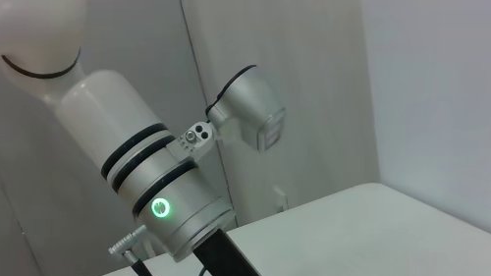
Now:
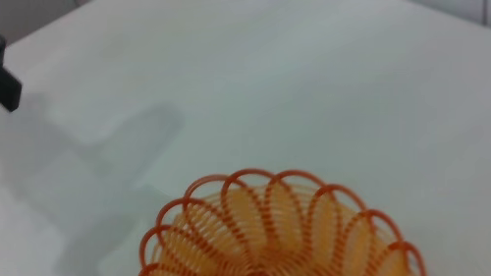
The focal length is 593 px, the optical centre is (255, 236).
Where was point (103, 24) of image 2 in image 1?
[266, 239]
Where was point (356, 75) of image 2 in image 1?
out of view
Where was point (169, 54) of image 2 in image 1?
[320, 273]
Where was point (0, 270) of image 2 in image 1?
out of view
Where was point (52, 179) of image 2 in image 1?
out of view
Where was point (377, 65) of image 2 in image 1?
out of view
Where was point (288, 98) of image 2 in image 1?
out of view
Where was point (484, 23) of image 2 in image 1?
out of view
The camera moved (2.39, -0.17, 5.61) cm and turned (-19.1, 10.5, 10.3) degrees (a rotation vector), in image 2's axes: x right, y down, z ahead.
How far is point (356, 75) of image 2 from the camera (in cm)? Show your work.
Same point in image 1: out of view, so can't triangulate
Depth by eye ≈ 51.1 cm
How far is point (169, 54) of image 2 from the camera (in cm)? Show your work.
Same point in image 1: (320, 273)
Lens distortion: small
With the camera's turn undone = (320, 273) rotated by (19.1, -10.5, -10.3) degrees = (198, 69)
Disparity in x = 198 − 169 = 29 px
Pixels from centre = 198 − 255 = -57 px
Depth = (focal length × move right − pixels from centre × move ahead) / disparity = (593 × 2.39 − (-57) × 5.61) / 29 = (1417.27 − (-319.77)) / 29 = 1737.04 / 29 = 59.9 cm
